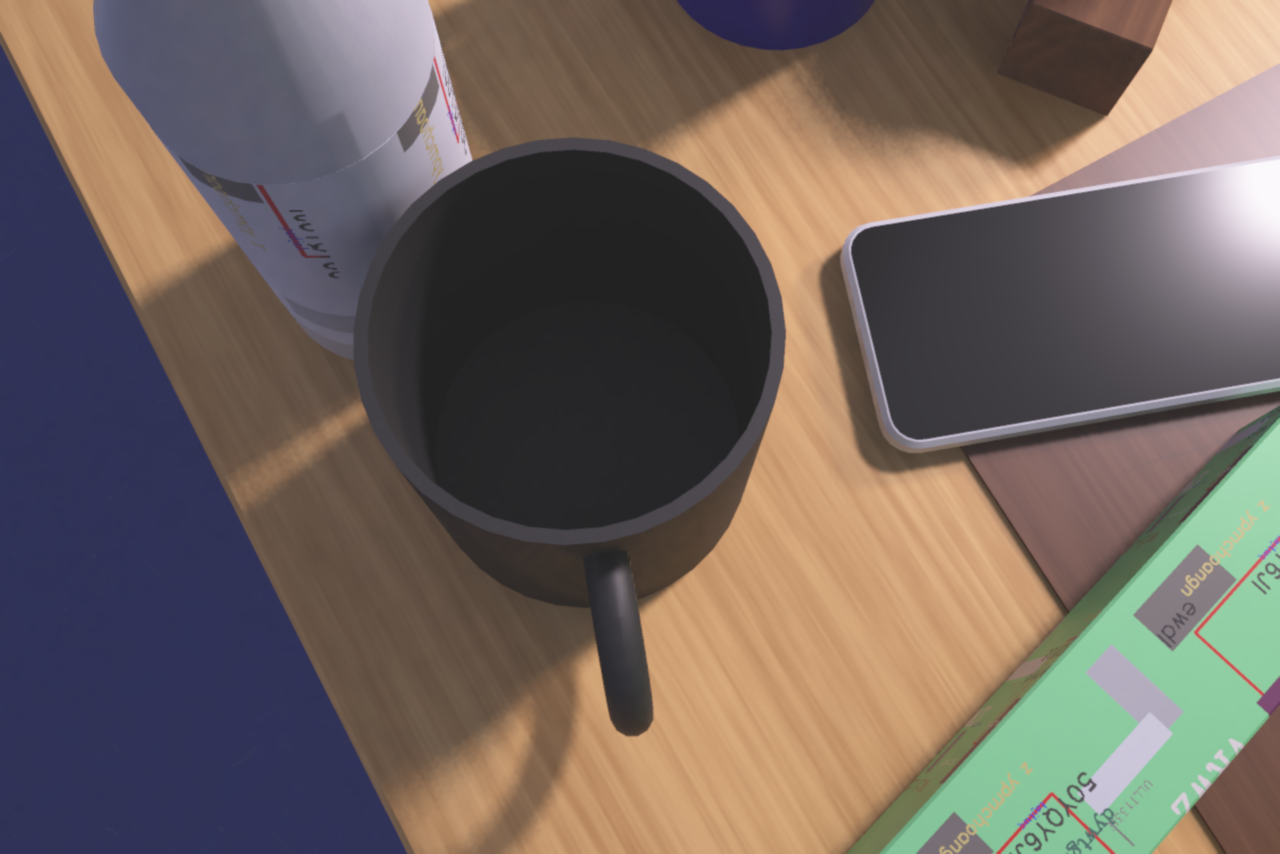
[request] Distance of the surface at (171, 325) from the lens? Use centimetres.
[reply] 35.7 centimeters
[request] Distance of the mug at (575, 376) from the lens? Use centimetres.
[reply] 34.8 centimeters
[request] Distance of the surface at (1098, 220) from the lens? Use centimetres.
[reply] 35.4 centimeters
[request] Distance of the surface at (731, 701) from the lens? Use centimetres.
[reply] 32.7 centimeters
